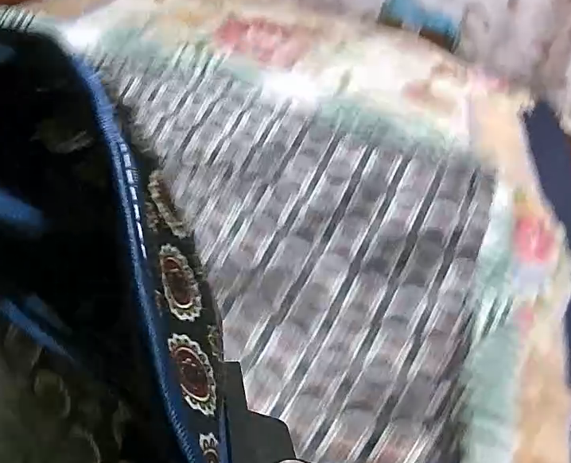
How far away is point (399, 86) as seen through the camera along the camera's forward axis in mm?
1180

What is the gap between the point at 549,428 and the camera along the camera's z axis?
22.06 inches

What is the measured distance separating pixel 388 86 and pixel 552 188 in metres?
0.460

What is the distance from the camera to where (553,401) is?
0.595 metres

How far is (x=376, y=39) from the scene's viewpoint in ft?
4.589

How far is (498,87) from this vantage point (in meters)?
1.370

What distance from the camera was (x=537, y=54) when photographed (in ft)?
6.221

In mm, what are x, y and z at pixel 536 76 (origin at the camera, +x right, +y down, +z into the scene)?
(1153, -694, 1954)

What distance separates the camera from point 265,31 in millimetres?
1275

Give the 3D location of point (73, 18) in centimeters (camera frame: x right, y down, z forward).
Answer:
(-50.7, -54.2, 107.1)

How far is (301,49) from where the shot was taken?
122.2 centimetres

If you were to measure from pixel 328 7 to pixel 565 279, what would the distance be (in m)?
1.707

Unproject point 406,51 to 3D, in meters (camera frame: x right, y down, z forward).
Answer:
(0.373, -0.531, 1.375)

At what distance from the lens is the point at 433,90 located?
1217mm

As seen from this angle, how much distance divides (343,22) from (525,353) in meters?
1.157

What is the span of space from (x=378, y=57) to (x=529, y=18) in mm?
1066
